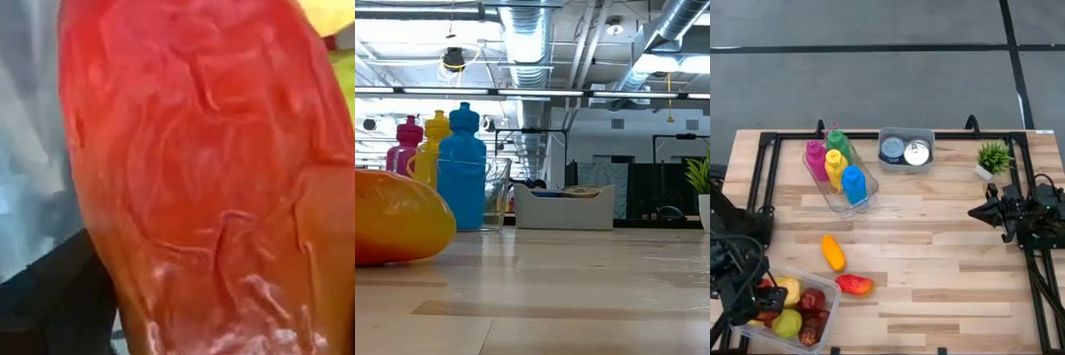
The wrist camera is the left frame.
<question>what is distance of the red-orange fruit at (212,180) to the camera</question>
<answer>About 0.072 meters.</answer>
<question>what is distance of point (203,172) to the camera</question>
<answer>About 0.072 meters.</answer>
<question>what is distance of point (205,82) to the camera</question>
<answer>About 0.071 meters.</answer>
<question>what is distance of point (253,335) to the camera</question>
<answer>About 0.074 meters.</answer>
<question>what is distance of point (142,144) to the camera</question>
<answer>About 0.072 meters.</answer>
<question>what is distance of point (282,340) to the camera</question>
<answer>About 0.074 meters.</answer>
